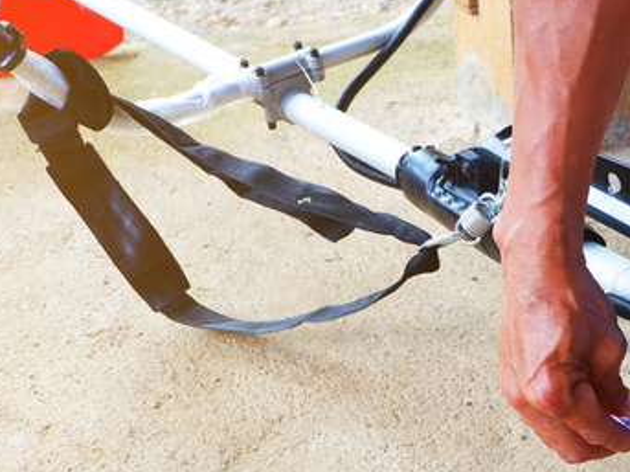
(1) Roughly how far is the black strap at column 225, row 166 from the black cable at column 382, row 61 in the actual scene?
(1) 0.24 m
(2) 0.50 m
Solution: 1
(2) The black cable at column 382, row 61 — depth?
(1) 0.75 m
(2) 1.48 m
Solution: 2
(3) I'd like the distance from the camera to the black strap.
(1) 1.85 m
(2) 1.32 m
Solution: 2
